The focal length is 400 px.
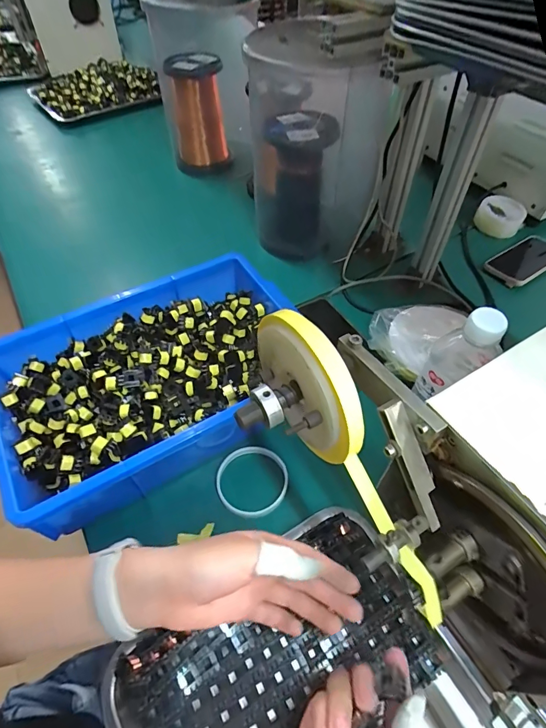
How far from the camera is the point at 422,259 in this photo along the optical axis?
0.63 metres

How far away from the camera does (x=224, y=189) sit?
38.06 inches

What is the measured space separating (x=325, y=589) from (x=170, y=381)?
0.915 feet

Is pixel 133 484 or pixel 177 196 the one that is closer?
pixel 133 484

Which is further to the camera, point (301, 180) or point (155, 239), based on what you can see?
point (155, 239)

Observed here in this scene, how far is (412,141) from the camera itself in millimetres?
571

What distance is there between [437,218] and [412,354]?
0.673ft

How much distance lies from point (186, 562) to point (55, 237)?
46.51 inches

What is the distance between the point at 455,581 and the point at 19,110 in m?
1.69

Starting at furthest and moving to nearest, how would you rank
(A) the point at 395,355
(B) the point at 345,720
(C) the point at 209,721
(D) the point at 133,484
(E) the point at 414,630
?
(A) the point at 395,355 → (D) the point at 133,484 → (E) the point at 414,630 → (C) the point at 209,721 → (B) the point at 345,720

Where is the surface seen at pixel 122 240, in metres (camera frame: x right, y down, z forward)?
(-0.427, -0.350, 1.131)

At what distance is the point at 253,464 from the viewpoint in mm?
493

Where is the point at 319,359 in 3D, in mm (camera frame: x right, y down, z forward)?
(31, -3, 270)

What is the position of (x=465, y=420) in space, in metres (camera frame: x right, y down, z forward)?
(0.123, 0.036, 0.254)

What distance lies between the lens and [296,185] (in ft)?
2.19

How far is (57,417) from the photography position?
43.2cm

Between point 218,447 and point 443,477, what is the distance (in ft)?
0.94

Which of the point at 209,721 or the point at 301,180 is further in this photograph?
the point at 301,180

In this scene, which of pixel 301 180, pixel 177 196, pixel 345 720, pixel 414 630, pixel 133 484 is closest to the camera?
pixel 345 720

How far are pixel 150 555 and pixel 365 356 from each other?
220 mm

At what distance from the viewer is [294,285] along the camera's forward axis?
793 millimetres

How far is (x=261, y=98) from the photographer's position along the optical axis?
68.8 centimetres

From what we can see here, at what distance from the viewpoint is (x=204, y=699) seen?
1.142ft
